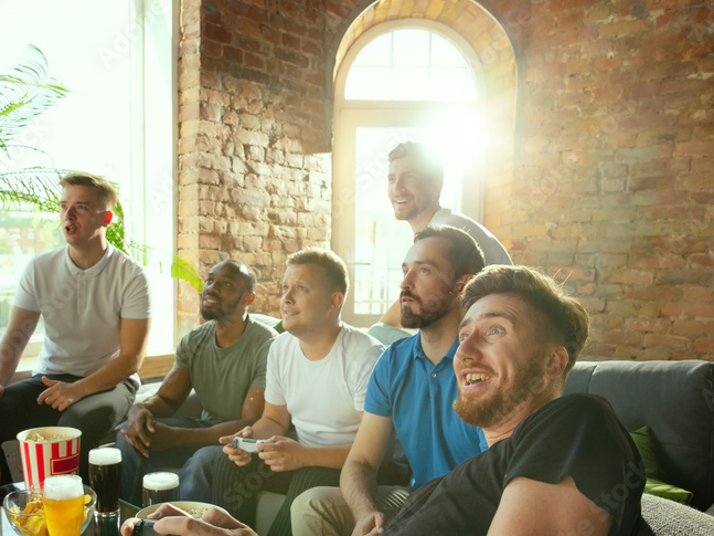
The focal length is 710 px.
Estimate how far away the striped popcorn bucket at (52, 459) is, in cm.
175.1
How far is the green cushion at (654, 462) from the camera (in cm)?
195.8
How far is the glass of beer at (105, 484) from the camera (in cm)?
166.0
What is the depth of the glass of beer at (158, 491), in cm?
152.0
